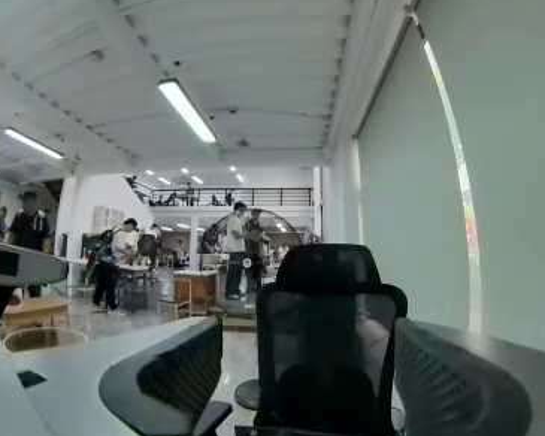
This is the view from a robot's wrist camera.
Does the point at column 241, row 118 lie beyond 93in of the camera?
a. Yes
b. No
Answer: a
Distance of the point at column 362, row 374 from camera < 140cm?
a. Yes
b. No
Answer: a
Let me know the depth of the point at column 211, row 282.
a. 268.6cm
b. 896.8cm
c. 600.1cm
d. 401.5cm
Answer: d
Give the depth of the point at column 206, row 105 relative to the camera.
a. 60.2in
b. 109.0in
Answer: b
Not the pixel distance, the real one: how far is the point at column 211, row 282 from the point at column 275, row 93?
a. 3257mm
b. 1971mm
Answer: a
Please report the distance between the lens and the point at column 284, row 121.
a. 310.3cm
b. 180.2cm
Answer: a
